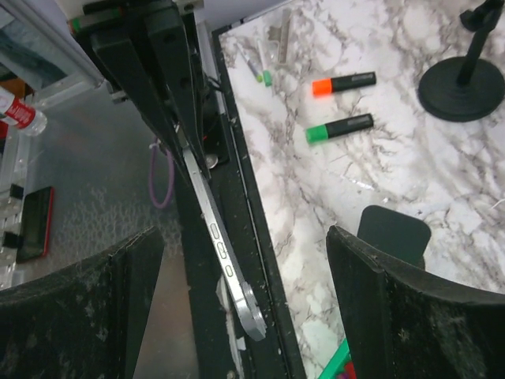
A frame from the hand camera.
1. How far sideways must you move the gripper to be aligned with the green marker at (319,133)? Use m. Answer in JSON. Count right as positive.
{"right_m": 0.112}
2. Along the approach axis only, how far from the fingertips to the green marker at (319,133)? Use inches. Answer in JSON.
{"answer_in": 12.3}
